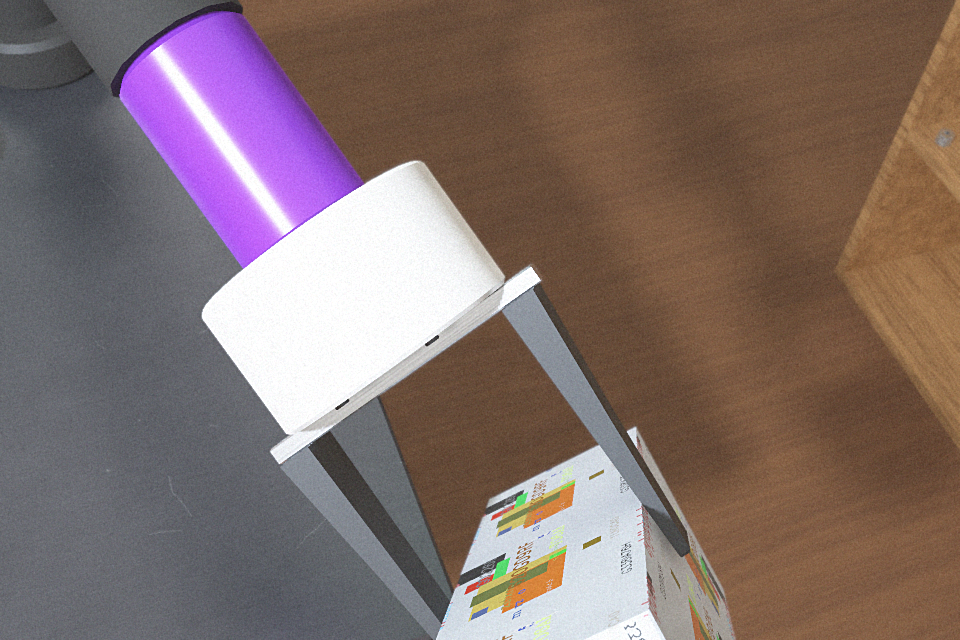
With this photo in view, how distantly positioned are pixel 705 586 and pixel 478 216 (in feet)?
4.106

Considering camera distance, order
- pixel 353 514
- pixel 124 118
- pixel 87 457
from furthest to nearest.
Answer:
pixel 124 118, pixel 87 457, pixel 353 514

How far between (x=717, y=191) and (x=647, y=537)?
141.3 centimetres

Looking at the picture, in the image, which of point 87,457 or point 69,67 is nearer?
point 87,457

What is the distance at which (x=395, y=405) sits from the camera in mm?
1378

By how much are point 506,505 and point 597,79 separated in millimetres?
1497

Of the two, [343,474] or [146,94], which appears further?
[343,474]

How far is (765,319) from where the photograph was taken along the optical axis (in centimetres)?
149.4

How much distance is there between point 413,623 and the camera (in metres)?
0.469

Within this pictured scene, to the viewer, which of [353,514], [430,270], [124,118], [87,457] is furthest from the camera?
[124,118]

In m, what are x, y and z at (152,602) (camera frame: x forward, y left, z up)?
(0.470, 0.144, -0.125)

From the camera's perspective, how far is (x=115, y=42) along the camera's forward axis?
0.312 metres

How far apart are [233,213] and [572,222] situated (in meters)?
1.304

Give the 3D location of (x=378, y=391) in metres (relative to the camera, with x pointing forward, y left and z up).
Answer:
(0.336, 0.032, -0.023)

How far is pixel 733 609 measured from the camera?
48.02 inches

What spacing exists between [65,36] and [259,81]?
411 mm

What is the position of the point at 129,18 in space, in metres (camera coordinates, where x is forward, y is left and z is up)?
(0.309, 0.102, 0.087)

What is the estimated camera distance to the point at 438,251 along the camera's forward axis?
1.010 feet

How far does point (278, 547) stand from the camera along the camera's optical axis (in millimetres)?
489

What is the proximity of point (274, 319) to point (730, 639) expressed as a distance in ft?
0.633

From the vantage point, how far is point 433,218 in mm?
313

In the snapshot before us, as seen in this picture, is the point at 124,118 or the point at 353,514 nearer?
the point at 353,514

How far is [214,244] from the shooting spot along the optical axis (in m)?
0.605
